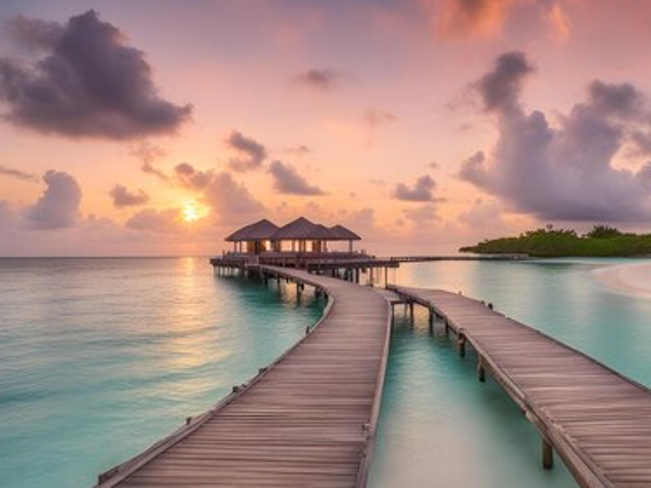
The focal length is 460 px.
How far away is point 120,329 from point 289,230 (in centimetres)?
2251

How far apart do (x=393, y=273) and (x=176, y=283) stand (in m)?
30.1

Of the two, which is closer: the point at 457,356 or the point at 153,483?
the point at 153,483

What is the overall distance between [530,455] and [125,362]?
553 inches

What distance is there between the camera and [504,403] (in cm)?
954

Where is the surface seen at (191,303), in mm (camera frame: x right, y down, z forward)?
(-8933, 4205, 34206)

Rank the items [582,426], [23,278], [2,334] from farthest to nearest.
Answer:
[23,278]
[2,334]
[582,426]

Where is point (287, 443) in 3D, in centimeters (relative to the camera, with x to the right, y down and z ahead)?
(-43, 248, 579)

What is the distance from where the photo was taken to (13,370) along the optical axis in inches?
655

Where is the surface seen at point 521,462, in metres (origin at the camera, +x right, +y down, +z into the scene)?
(3.17, 3.55, 6.86)

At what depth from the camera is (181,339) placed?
67.7ft

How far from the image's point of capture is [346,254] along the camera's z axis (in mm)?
45482

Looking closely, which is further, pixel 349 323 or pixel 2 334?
pixel 2 334

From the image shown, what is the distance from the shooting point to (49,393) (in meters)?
13.7

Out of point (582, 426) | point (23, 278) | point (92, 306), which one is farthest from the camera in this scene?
point (23, 278)

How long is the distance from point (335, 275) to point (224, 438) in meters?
38.8

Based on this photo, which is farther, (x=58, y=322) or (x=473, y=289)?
(x=473, y=289)

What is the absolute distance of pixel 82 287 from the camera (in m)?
51.8

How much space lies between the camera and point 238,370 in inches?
594

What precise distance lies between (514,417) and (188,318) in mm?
20961

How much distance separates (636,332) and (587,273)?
3996 centimetres

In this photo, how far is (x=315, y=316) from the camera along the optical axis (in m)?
24.9

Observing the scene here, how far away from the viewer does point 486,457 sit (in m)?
7.20
